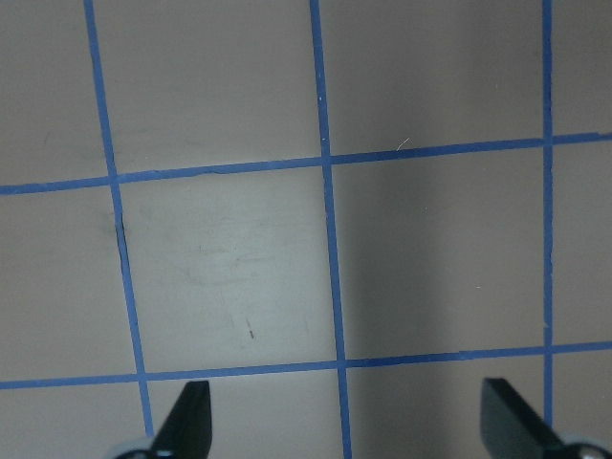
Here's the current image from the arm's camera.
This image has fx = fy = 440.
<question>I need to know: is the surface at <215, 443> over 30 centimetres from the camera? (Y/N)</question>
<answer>Y</answer>
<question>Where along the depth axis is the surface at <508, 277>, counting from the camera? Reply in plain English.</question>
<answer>About 50.2 centimetres.</answer>
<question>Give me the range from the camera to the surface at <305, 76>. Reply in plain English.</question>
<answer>About 47.6 centimetres.</answer>
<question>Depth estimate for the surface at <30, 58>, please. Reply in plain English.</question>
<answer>Maybe 48.1 centimetres.</answer>
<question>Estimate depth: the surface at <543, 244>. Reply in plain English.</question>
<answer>49.5 centimetres or so.</answer>
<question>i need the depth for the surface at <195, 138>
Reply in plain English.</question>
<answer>It's roughly 48.9 centimetres from the lens.</answer>
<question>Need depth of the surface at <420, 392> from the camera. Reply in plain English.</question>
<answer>52.5 centimetres.</answer>
